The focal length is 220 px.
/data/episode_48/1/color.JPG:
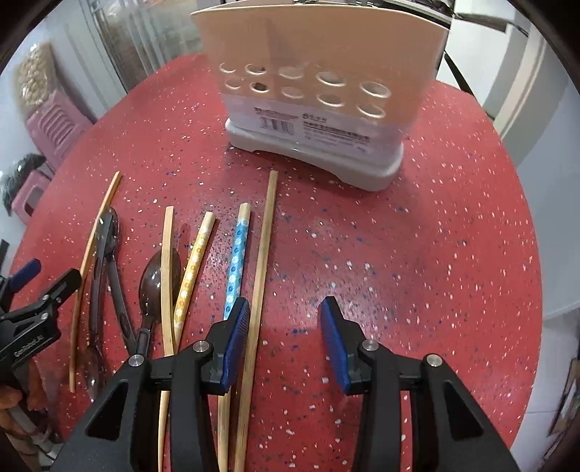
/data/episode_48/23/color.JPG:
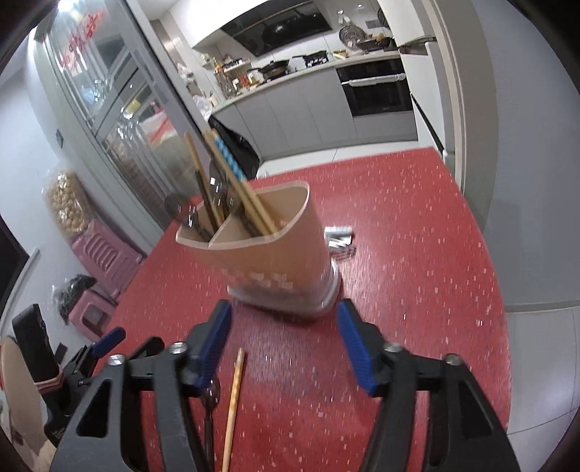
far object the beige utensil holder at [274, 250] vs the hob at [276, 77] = the hob
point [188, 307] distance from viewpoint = 34.6 centimeters
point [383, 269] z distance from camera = 25.3 centimeters
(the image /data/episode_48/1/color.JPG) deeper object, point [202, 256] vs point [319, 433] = point [202, 256]
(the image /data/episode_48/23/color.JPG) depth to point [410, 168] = 36.7 centimeters
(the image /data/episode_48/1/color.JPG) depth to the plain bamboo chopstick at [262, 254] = 13.1 centimeters
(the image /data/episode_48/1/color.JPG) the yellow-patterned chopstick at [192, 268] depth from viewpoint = 12.8 centimeters
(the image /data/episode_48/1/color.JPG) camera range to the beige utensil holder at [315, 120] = 11.7 centimeters
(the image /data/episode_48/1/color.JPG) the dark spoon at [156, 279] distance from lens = 12.5 centimeters
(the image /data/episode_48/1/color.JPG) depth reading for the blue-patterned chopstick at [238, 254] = 12.9 centimeters
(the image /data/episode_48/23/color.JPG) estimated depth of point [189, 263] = 43.9 centimeters
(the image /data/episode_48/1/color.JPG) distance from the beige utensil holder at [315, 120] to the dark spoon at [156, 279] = 13.9 centimeters
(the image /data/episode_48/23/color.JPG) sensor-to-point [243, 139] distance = 96.2 centimeters
